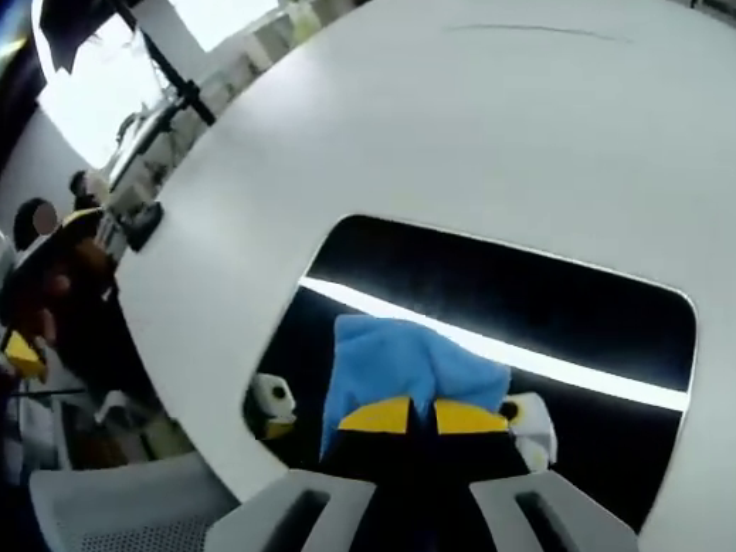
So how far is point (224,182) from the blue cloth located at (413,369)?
13.2 inches.
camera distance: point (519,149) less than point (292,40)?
Yes.
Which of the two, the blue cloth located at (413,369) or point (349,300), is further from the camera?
Point (349,300).
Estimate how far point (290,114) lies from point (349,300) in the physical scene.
12.2 inches.
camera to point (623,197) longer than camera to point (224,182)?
No.
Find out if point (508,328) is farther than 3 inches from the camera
Yes.
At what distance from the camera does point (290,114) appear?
13.9 inches.
